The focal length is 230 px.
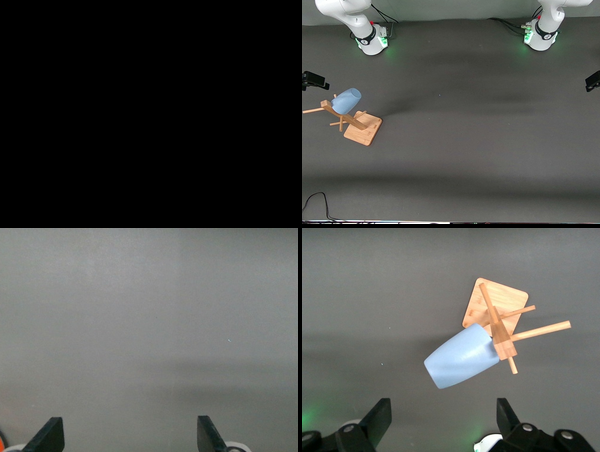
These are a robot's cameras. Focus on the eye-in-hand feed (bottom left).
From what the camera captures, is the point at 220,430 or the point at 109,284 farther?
the point at 220,430

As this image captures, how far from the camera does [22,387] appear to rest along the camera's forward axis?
60.7 centimetres

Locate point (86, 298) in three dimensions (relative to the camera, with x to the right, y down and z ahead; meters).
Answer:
(-0.156, -0.101, 0.565)

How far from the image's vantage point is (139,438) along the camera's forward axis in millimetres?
624

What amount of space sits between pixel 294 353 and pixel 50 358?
2.052 ft

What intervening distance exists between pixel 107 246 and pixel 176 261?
16.8cm

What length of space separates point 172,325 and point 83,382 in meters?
0.278

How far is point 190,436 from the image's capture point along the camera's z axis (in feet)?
2.033

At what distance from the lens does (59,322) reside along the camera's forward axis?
1.890 ft

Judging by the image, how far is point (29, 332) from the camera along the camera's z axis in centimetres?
58.1

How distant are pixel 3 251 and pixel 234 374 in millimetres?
648

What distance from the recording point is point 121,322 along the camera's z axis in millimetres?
573

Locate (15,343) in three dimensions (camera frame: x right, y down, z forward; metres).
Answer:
(-0.349, 0.009, 0.587)

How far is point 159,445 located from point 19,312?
511 mm

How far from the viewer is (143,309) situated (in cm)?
56.7

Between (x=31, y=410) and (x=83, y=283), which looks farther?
(x=31, y=410)

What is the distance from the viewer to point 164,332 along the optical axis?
57.5cm

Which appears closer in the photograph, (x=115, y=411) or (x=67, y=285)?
(x=67, y=285)

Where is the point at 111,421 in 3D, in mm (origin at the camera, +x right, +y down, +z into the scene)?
(-102, 222, 618)

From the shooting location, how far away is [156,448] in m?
0.628

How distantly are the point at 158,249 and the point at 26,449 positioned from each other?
51.4 cm
